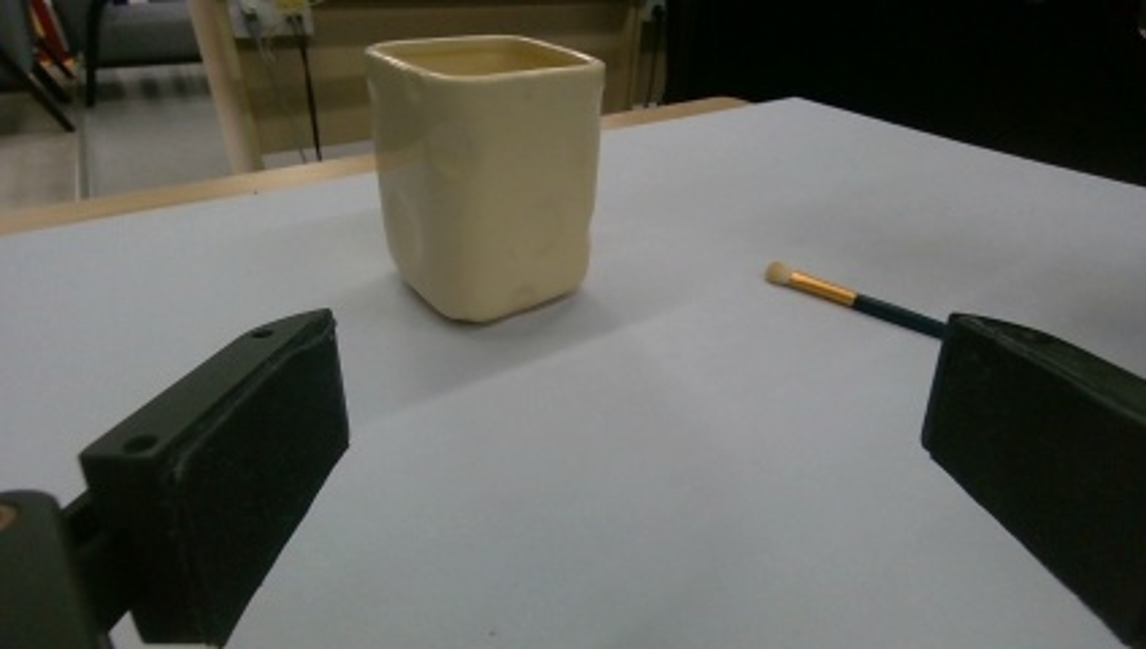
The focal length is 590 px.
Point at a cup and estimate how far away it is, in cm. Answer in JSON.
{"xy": [482, 101], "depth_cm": 21.2}
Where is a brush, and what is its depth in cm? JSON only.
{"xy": [782, 277], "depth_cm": 32.0}
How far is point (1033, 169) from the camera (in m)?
0.499
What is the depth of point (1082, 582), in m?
0.071
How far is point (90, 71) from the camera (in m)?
2.930
